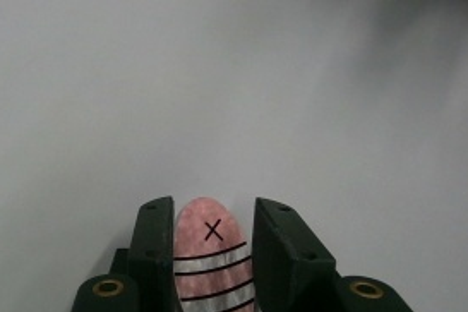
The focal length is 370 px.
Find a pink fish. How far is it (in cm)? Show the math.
Location: (213, 268)
Edge pixels: (181, 300), (254, 291)
Apparent size = √((254 - 181)² + (300 - 291)²) = 74 px
Actual size ≈ 1.8 cm
Distance = focal length · actual size / apparent size = 370 · 1.8 / 74 = 9.0 cm
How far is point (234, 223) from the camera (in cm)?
10.0
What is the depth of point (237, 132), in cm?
14.3
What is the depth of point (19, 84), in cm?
14.7
